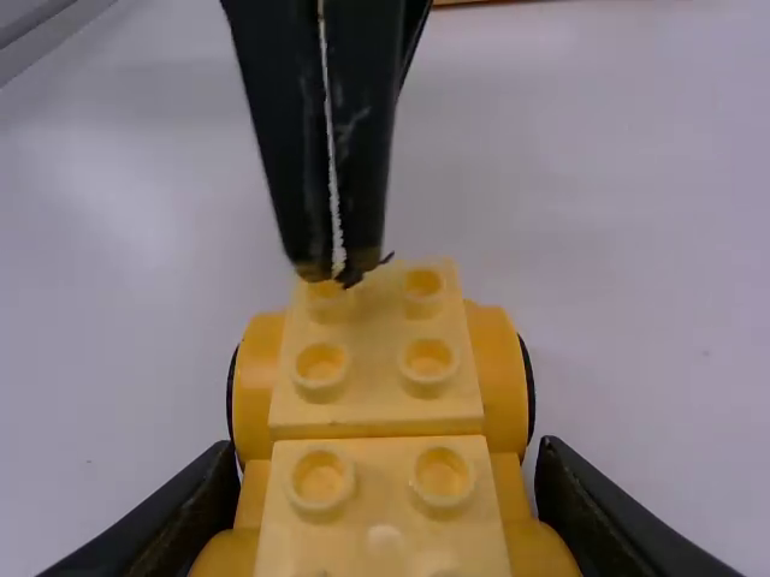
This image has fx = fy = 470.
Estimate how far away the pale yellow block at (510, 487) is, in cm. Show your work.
Physical size ~ 1.2 cm
Endpoints: (502, 454), (518, 520)
Size in the image = sqrt((518 - 502)**2 + (520 - 454)**2) = 68 px
Distance = focal length * physical size / size in the image = 470 * 1.2 / 68 = 8.3 cm
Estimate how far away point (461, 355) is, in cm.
7.7
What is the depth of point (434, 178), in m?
0.189
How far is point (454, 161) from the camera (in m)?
0.197
